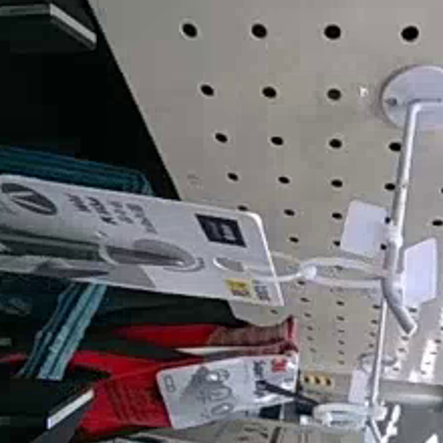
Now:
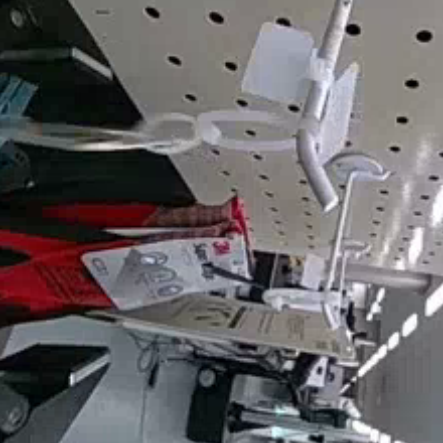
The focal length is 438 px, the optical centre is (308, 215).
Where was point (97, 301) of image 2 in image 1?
[155, 420]
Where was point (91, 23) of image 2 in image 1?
[181, 185]
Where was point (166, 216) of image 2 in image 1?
[228, 336]
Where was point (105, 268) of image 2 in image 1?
[173, 386]
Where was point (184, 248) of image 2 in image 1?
[245, 365]
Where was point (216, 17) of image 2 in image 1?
[284, 179]
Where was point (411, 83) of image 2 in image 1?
[438, 222]
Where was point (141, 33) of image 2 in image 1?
[223, 191]
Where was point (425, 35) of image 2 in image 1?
out of view
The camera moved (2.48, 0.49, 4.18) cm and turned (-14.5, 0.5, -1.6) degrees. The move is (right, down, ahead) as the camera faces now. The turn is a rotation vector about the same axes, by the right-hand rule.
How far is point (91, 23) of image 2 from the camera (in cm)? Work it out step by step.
Same point in image 1: (181, 185)
Lens distortion: small
Without the rotation = (181, 185) rotated by (14.5, -0.5, 1.6) degrees = (173, 65)
Shift in x = 173 - 91 = 82 px
Pixels from centre = 173 - 308 = -135 px
Depth = (focal length * move right - pixels from centre * move ahead) / shift = (438 * 2.48 - (-135) * 4.18) / 82 = (1086.24 - (-564.3)) / 82 = 1650.54 / 82 = 20.1 cm
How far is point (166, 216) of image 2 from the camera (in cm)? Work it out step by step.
Same point in image 1: (228, 336)
Lens distortion: small
Without the rotation = (228, 336) rotated by (14.5, -0.5, 1.6) degrees = (225, 220)
Shift in x = 225 - 166 = 59 px
Pixels from centre = 225 - 308 = -83 px
Depth = (focal length * move right - pixels from centre * move ahead) / shift = (438 * 2.48 - (-83) * 4.18) / 59 = (1086.24 - (-346.94)) / 59 = 1433.18 / 59 = 24.3 cm
